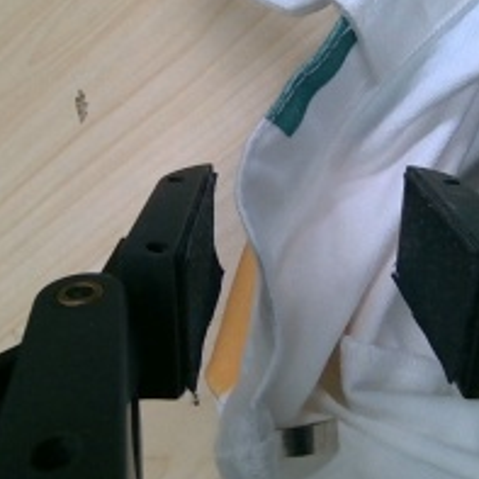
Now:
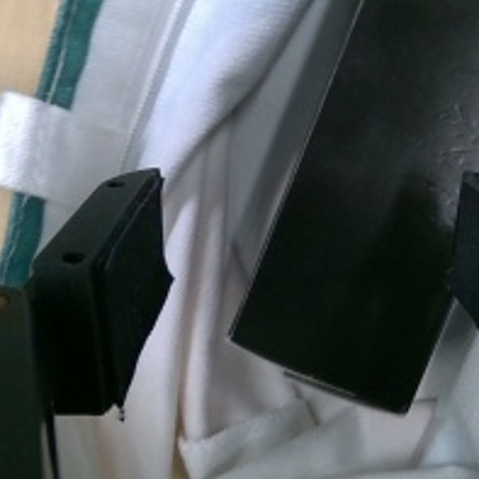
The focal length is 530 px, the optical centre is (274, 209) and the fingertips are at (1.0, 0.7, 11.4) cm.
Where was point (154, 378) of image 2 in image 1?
[351, 269]
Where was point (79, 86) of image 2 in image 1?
out of view
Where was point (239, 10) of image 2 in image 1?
out of view
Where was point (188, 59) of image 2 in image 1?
out of view
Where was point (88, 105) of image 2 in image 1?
out of view
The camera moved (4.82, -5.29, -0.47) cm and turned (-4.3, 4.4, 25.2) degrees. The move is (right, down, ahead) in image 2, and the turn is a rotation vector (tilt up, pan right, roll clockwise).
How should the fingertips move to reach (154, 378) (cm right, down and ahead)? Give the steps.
Match in image 1: (351, 269)
Lens distortion: small
With the camera's turn undone = (351, 269) rotated by (4.3, -4.4, -25.2) degrees = (320, 201)
Disparity in y = 201 - 378 = -177 px
Pixels from centre = 201 - 209 = -8 px
Depth = (focal length * move down - pixels from centre * move ahead) / disparity = (530 * (-5.29) - (-8) * (-0.47)) / (-177) = (-2803.7 - 3.76) / (-177) = -2807.46 / (-177) = 15.9 cm
Right of the camera = (x - centre x) * depth / focal length = (154 - 274) * 15.9 / 530 = -3.6 cm
Down from the camera = (y - centre y) * depth / focal length = (378 - 209) * 15.9 / 530 = 5.1 cm
Offset = (right, down, depth) - fingertips = (-3.6, 5.1, 15.9) - (1.0, 0.7, 11.4) = (-4.6, 4.4, 4.5) cm
Would the fingertips close on that exact spot? no
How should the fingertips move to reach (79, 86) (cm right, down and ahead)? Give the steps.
Match in image 1: out of view, so can't triangulate
Estimated depth ≈ 13.8 cm
Right of the camera = (x - centre x) * depth / focal length = (79 - 274) * 13.8 / 530 = -5.1 cm
Down from the camera = (y - centre y) * depth / focal length = (86 - 209) * 13.8 / 530 = -3.2 cm
Offset = (right, down, depth) - fingertips = (-5.1, -3.2, 13.8) - (1.0, 0.7, 11.4) = (-6.1, -3.9, 2.4) cm
Would the fingertips close on that exact spot? no
